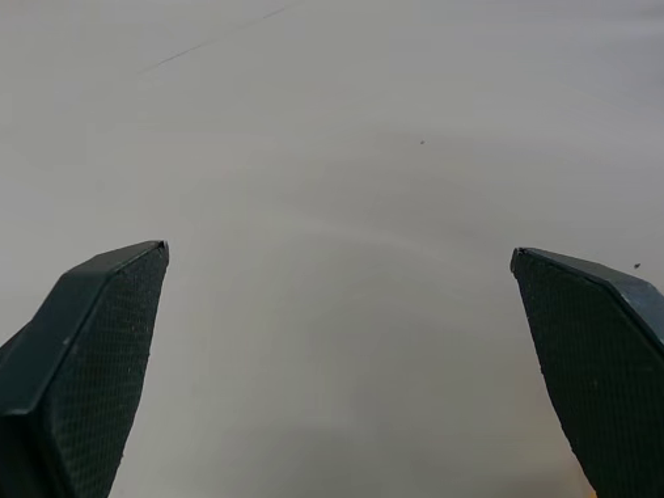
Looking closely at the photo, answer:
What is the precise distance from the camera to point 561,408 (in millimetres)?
84

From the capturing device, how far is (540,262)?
0.313 ft

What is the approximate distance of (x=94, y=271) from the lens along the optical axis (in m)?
0.07

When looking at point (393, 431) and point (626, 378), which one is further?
point (393, 431)

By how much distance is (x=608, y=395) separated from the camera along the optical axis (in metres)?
0.07

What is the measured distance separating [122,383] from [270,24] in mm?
298

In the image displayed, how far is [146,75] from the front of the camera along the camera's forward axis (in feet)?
0.94

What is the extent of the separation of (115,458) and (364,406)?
6.5 centimetres

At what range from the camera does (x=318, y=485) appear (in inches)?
4.35

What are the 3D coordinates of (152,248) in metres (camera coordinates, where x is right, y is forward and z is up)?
(-0.034, 0.095, 0.000)

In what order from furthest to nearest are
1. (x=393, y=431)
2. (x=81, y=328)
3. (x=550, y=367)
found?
(x=393, y=431) > (x=550, y=367) > (x=81, y=328)

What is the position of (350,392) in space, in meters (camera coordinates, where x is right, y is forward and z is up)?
(0.004, 0.128, -0.035)

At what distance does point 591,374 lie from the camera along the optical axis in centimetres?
7.8

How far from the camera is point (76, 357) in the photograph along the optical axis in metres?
0.06

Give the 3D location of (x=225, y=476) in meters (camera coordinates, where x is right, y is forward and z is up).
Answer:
(-0.021, 0.104, -0.046)

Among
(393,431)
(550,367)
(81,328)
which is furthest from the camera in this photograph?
(393,431)

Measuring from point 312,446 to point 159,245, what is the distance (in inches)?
2.22

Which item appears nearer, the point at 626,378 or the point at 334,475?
the point at 626,378

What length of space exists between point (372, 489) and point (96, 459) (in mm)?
62

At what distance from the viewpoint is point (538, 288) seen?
0.310 ft

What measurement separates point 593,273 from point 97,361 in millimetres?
75

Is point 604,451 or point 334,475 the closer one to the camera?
point 604,451
